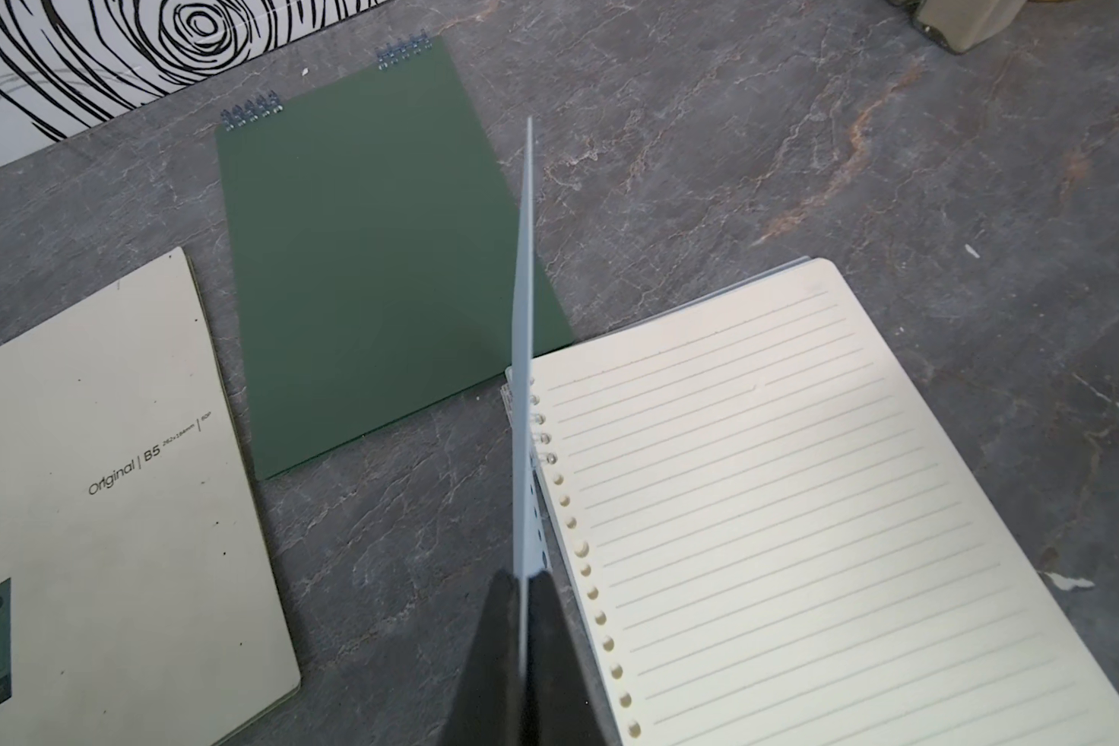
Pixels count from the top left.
**If a fog effect that thickens with distance were added to this image, which of the lined cream page near (811,593) or the dark green notebook near (370,207) would look more washed out?**
The dark green notebook.

**Which should a helper touch first if told to work through the objects from right to left in this photo, the dark green notebook near (370,207) or the lined cream page near (811,593)?**
The lined cream page.

**Which way should the wrist shift in the image, right or left, to go from hovering above the cream notebook near (101,628) to hovering above the lined cream page near (811,593)?**
Right.

**Nudging the cream notebook near (101,628) so it sits further from the image's vertical centre line means moving it which way, left or right?**
Left.

**Does moving the dark green notebook near (370,207) to the image centre require increasing its x-coordinate?**
Yes.

**Should the photographer's focus distance for the lined cream page near (811,593) be set nearer or farther compared with that for the dark green notebook near (370,207)?**
Nearer.

